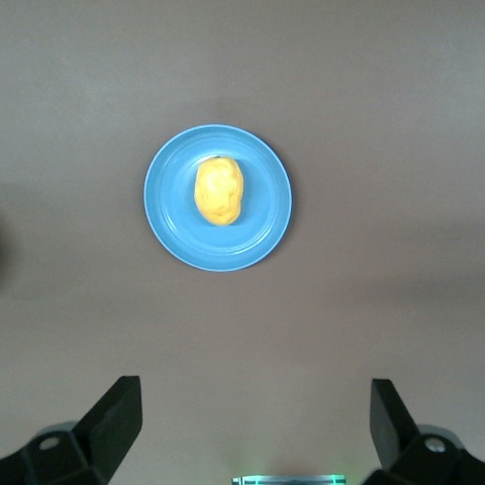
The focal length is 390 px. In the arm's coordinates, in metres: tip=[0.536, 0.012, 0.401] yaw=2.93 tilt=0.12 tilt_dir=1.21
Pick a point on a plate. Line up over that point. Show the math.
Plate: at (263, 212)
Going straight down, the gripper lands at: (279, 222)
Error right in the picture ≈ -0.022 m
Error up in the picture ≈ 0.013 m
Picture right, in the arm's axes = (cos(yaw), sin(yaw)) = (cos(2.93), sin(2.93)) = (-0.978, 0.210)
Picture up, in the arm's axes = (-sin(yaw), cos(yaw)) = (-0.210, -0.978)
Move = error right * picture right + error up * picture up = -0.022 * (-0.978, 0.210) + 0.013 * (-0.210, -0.978) = (0.019, -0.017) m
New position = tip + move = (0.536, 0.012) + (0.019, -0.017) = (0.555, -0.005) m
Length of the move = sqrt(0.019^2 + (-0.017)^2) = 0.025 m
Lined up already (within 0.02 m)? 0.025 >= 0.02, so no
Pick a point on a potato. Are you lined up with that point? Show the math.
Potato: at (220, 191)
Going straight down, the gripper lands at: (279, 222)
Error right in the picture ≈ -0.072 m
Error up in the picture ≈ 0.047 m
Picture right, in the arm's axes = (cos(yaw), sin(yaw)) = (cos(2.93), sin(2.93)) = (-0.978, 0.210)
Picture up, in the arm's axes = (-sin(yaw), cos(yaw)) = (-0.210, -0.978)
Move = error right * picture right + error up * picture up = -0.072 * (-0.978, 0.210) + 0.047 * (-0.210, -0.978) = (0.061, -0.061) m
New position = tip + move = (0.536, 0.012) + (0.061, -0.061) = (0.597, -0.049) m
Length of the move = sqrt(0.061^2 + (-0.061)^2) = 0.086 m
Lined up (within 0.02 m)? 0.086 >= 0.02, so no
